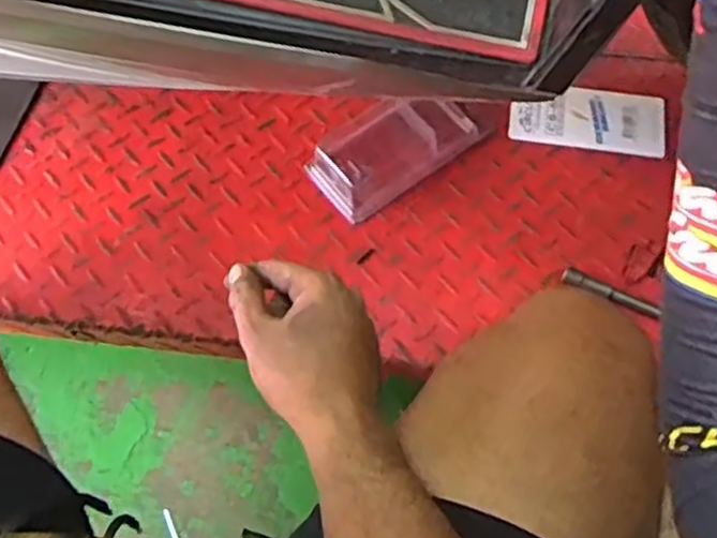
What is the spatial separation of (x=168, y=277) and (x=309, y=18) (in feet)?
1.061

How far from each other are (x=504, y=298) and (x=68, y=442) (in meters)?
0.474

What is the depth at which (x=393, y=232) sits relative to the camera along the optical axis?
0.711 meters

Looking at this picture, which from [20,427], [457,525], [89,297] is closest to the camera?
[457,525]

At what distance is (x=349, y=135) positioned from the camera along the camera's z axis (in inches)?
28.63

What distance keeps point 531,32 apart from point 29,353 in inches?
24.95

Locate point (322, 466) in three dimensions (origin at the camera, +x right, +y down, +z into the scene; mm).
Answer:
(-20, 107, 410)

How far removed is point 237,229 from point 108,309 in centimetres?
13.6

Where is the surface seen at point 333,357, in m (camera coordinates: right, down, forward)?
(-0.015, 0.052, 0.445)

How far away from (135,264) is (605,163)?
1.490ft

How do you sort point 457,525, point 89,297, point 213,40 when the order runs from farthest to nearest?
1. point 89,297
2. point 213,40
3. point 457,525

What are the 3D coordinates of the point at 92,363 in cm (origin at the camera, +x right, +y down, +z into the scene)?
(-29.2, 10.4, 82.7)

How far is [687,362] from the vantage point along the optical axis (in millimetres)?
258

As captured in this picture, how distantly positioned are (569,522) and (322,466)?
13.7 cm

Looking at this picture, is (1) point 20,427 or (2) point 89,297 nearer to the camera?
(1) point 20,427

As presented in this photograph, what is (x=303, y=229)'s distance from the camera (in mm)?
708

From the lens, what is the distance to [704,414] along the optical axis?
0.255m

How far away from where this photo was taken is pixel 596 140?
2.439 ft

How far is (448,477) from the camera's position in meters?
0.434

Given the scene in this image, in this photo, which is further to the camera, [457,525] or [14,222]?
[14,222]

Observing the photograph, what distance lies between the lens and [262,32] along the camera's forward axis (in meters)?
0.439

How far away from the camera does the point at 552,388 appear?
18.20 inches

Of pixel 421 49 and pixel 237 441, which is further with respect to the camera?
pixel 237 441
